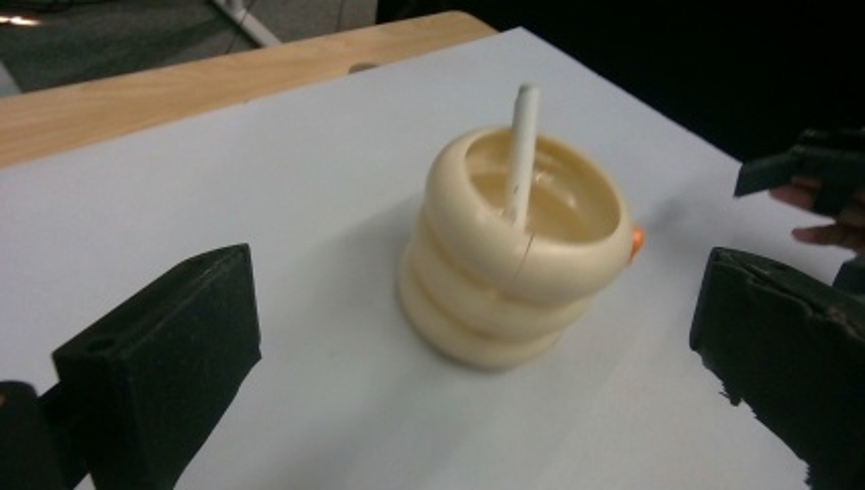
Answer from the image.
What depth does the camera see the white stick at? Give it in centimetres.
Approx. 21.0 cm.
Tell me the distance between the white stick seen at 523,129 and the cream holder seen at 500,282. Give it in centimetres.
Approx. 7.5 cm.
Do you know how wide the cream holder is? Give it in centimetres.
Approx. 12.7 cm.
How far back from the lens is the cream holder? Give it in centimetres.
Approx. 18.8 cm.
